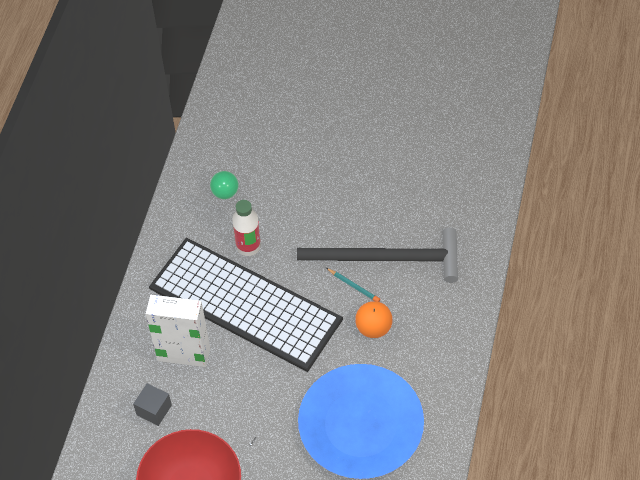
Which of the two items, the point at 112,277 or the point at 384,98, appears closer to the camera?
the point at 384,98

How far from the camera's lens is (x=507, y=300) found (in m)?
3.713

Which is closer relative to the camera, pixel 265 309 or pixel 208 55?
pixel 265 309

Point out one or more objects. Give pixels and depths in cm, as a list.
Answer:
- box (178,330): 256.4 cm
- ball (224,185): 283.1 cm

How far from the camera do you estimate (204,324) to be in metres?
2.600

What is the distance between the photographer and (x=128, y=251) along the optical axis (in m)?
3.698

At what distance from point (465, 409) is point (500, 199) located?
0.471m

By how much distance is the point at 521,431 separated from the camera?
351.4cm

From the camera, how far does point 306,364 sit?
2656mm

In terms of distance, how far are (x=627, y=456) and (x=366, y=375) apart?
43.23 inches

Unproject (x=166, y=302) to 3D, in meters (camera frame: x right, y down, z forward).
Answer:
(-0.273, 0.111, 2.540)

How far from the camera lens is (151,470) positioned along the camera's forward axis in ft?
8.336

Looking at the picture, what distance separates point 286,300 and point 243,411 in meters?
0.237

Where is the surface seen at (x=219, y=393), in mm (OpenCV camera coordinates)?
(-186, 284, 2643)

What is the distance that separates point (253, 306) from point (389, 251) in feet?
0.937

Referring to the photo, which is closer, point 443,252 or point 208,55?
point 443,252

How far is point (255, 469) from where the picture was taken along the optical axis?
8.401ft

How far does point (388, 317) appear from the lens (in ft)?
8.728
